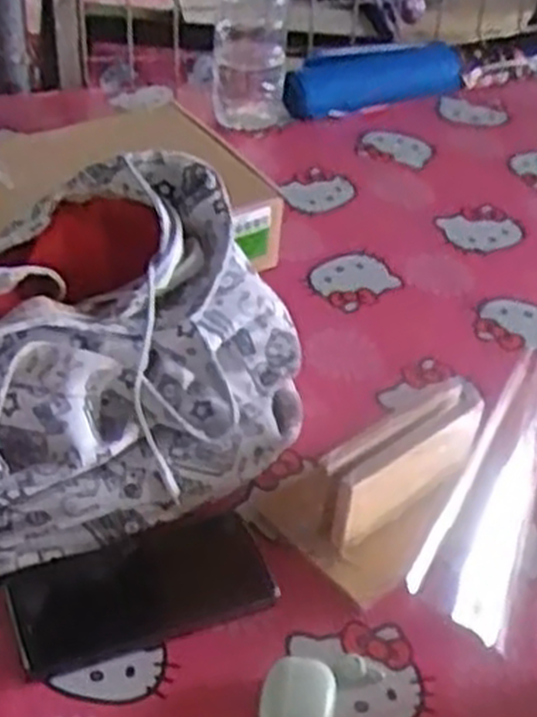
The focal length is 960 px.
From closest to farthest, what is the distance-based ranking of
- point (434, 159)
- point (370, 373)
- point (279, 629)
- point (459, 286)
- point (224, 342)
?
point (279, 629) → point (224, 342) → point (370, 373) → point (459, 286) → point (434, 159)

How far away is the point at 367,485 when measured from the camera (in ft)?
1.970

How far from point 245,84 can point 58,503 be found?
1.962ft

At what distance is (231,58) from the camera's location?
108.2 centimetres

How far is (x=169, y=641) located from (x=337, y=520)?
130 millimetres

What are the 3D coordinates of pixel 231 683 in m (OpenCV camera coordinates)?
(-0.021, 0.191, 0.553)

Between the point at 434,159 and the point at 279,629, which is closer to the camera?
the point at 279,629

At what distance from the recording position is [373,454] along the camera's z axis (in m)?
0.609

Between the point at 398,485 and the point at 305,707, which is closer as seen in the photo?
the point at 305,707

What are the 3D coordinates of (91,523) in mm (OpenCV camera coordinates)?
(-116, 108, 619)

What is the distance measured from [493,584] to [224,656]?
0.591 feet

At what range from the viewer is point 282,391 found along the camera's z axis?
694mm

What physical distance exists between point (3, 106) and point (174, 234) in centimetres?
56.8

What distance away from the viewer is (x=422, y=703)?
56.1 cm

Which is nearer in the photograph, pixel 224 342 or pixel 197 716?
pixel 197 716

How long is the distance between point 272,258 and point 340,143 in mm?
236

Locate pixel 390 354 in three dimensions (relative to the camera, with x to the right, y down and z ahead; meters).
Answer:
(0.100, -0.002, 0.809)

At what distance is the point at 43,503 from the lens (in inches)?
23.82

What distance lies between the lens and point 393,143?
1.076 m

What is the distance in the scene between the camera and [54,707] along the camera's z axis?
537 millimetres

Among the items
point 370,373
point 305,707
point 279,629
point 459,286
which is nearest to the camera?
point 305,707

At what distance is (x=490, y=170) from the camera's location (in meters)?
1.044

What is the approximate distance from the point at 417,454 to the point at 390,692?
15.5cm
